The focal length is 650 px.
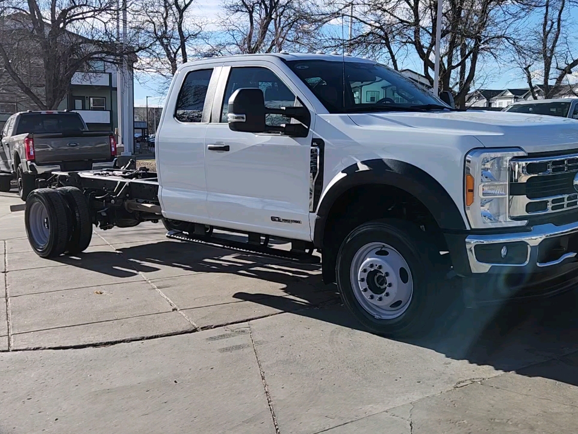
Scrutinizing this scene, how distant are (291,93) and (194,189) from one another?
4.77 feet

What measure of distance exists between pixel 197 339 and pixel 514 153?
9.03ft

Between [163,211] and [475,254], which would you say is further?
[163,211]

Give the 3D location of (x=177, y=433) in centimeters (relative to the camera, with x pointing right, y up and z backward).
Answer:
(-61, -119, -361)

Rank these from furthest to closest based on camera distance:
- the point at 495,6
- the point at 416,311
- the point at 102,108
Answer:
the point at 102,108 > the point at 495,6 > the point at 416,311

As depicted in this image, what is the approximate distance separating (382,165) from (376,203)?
53cm

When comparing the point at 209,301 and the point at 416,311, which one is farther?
the point at 209,301

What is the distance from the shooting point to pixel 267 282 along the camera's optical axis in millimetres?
6962

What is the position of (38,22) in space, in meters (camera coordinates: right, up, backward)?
(-8.13, 6.32, -21.43)

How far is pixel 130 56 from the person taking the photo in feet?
74.9

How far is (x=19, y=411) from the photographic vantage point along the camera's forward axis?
3954mm

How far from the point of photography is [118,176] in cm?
832

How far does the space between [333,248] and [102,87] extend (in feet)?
172

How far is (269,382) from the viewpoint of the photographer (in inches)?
168

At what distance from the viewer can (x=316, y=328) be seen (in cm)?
535

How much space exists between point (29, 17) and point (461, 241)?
20.7 m

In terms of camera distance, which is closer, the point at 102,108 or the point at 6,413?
the point at 6,413

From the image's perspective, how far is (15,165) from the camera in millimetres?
14841

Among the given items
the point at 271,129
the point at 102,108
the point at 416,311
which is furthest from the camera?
the point at 102,108

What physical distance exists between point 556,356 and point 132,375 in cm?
294

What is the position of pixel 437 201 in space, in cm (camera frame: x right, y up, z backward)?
(103, 11, -447)

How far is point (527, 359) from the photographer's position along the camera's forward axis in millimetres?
4493

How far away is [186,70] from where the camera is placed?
6699 millimetres
